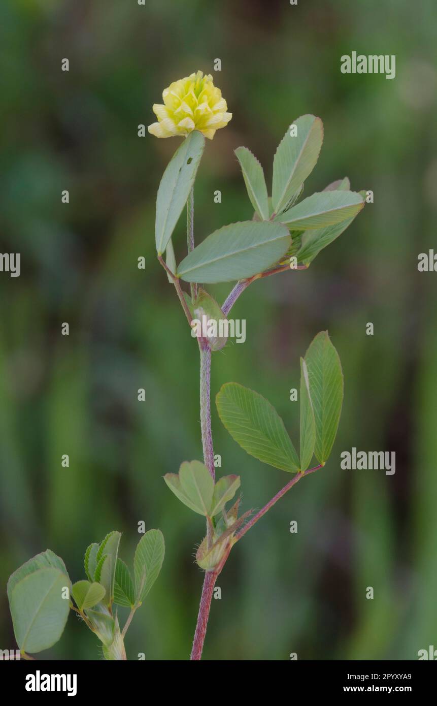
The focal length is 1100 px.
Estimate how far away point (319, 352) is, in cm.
14.7
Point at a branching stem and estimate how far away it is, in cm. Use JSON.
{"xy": [274, 501], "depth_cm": 13.7}
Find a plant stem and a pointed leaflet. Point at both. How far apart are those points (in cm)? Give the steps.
Plant stem: pixel (206, 407), depth ≈ 12.9 cm
Pointed leaflet: pixel (325, 392), depth ≈ 14.8 cm
Difference in the image plane ≈ 1.6 cm
Depth difference = 14.8 - 12.9 = 1.9 cm
Straight-line distance = √(difference in the image plane² + depth difference²) = √(1.6² + 1.9²) = 2.5 cm
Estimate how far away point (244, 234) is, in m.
0.136
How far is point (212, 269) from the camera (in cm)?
13.7
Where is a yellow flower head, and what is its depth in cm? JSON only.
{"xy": [191, 108], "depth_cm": 13.5}
